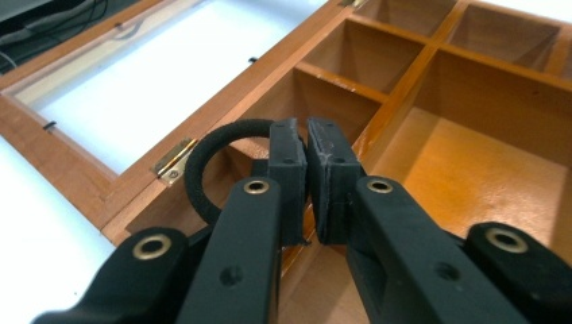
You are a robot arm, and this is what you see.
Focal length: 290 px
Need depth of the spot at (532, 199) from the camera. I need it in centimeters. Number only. 17.2
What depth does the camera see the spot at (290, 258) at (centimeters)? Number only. 9.9
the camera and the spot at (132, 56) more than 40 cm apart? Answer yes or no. no
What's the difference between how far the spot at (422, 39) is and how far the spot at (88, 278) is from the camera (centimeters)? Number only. 2.9
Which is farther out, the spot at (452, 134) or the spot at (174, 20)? spot at (174, 20)
